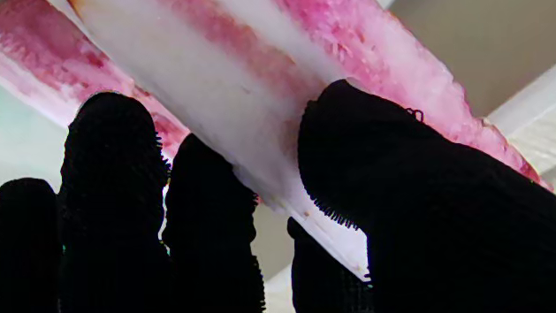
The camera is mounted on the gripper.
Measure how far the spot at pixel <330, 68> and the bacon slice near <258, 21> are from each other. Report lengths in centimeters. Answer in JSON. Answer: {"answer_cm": 1.8}
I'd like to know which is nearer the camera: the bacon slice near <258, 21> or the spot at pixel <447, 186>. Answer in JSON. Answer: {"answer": "spot at pixel <447, 186>"}
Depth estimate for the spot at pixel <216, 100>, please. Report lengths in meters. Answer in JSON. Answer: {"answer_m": 0.101}
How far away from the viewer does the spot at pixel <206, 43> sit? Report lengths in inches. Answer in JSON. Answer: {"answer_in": 3.9}
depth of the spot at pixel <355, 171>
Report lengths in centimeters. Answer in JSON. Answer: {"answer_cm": 8.5}
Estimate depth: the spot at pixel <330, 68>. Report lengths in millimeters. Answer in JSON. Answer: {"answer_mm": 107}
